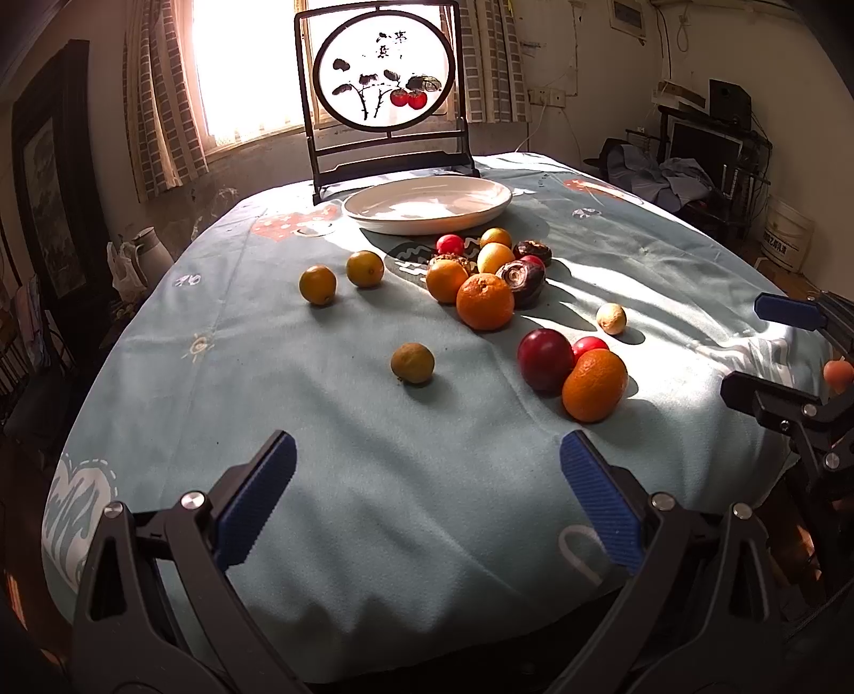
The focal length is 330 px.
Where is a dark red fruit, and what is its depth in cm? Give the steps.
Pixel: (544, 355)
Edge pixels: (529, 385), (559, 332)
Apparent size = √((559 - 529)² + (385 - 332)²) = 61 px
Physical size ≈ 3.8 cm
Depth = focal length × physical size / apparent size = 330 × 3.8 / 61 = 20.6 cm
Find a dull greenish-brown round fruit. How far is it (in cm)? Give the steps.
Pixel: (413, 362)
Edge pixels: (390, 363), (434, 363)
Apparent size = 434 - 390 = 44 px
Physical size ≈ 2.9 cm
Depth = focal length × physical size / apparent size = 330 × 2.9 / 44 = 21.8 cm
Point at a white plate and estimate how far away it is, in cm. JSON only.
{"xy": [428, 205], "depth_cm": 50.5}
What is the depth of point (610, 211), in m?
0.459
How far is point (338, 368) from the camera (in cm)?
23.9
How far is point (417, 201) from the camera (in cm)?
53.1
